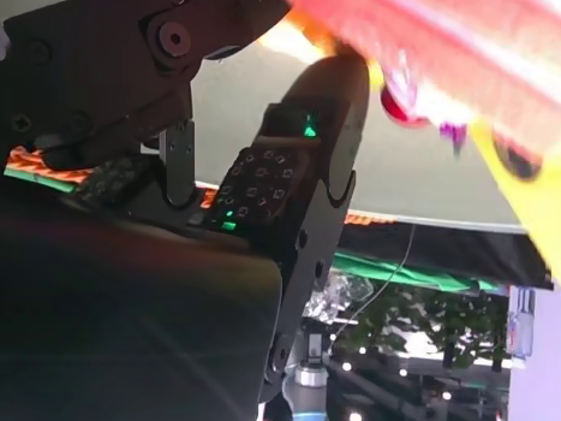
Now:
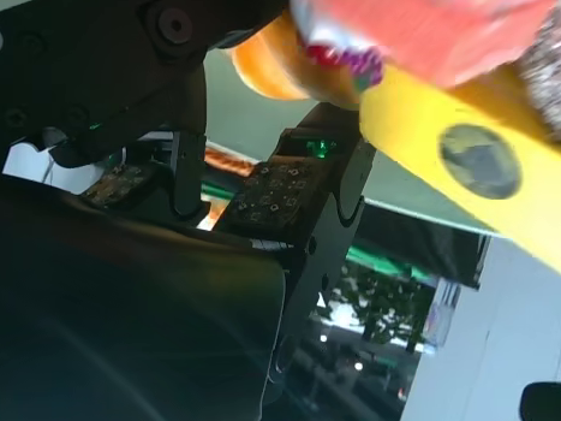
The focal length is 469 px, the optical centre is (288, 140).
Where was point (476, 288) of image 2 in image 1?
[550, 288]
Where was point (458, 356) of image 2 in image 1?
[550, 365]
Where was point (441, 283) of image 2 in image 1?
[512, 290]
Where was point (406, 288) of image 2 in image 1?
[477, 302]
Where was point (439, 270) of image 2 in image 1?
[506, 277]
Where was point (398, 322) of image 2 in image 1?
[477, 341]
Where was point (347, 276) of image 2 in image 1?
[413, 302]
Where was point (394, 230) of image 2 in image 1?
[451, 246]
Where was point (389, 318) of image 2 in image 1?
[467, 338]
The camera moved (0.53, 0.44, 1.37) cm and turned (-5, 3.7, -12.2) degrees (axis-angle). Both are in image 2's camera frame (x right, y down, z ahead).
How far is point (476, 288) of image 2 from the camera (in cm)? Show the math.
Same point in image 1: (550, 288)
Lens distortion: small
Without the rotation = (550, 288) rotated by (5, -3.7, 12.2) degrees = (475, 286)
Disparity in y = 286 - 288 = -2 px, too small to triangulate
Depth ~ 104.7 cm
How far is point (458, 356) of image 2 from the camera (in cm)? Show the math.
Same point in image 1: (550, 365)
Lens distortion: small
Without the rotation = (550, 365) rotated by (5, -3.7, 12.2) degrees = (457, 354)
Disparity in y = 354 - 356 = -2 px, too small to triangulate
Depth ~ 227.5 cm
